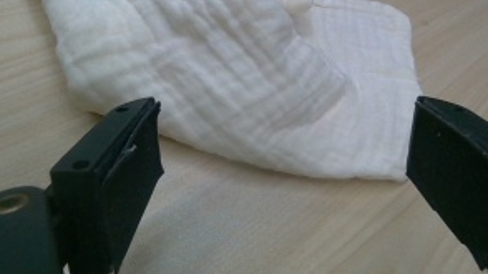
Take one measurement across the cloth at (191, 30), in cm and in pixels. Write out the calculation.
Actual size ≈ 19.8 cm
Edges: (44, 4), (415, 71)
Size in the image = √((415 − 44)² + (71 − 4)²) = 377 px
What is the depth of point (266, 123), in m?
0.147
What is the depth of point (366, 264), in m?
0.138
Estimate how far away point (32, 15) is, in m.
0.173
